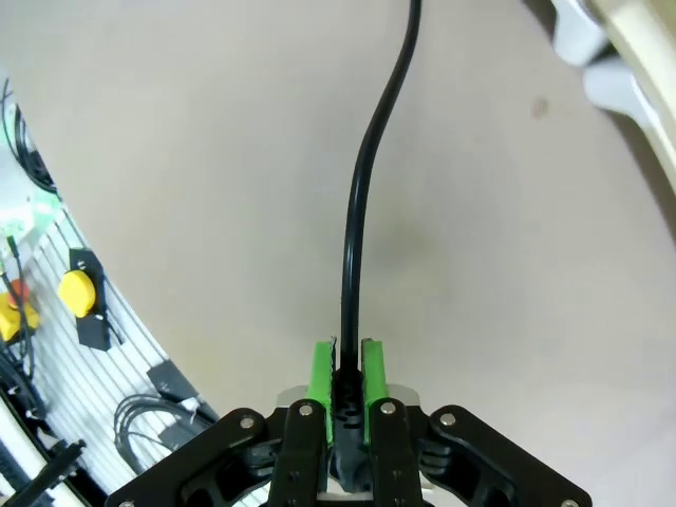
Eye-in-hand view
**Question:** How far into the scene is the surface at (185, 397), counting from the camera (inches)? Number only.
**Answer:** 18.5

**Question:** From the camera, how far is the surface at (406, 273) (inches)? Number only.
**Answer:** 10.4

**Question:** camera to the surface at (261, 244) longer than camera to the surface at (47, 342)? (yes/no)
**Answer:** No.

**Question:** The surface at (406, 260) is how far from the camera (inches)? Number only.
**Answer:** 10.3

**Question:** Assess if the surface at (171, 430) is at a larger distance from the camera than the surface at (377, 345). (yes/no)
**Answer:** Yes.

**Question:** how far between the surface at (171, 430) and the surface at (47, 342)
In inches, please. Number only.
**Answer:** 11.2

